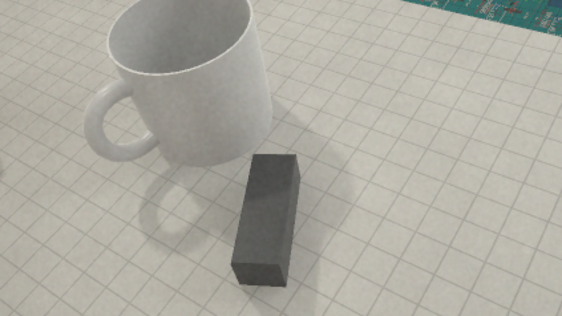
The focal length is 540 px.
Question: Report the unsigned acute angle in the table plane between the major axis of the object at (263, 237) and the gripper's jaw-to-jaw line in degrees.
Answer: 84 deg

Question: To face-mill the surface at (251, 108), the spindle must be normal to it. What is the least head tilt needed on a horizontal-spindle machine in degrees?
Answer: 1 deg

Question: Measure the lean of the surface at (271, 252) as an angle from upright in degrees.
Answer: 90 deg

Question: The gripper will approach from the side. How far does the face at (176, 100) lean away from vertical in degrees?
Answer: 0 deg

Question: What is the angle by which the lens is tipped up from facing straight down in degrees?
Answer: 41 deg

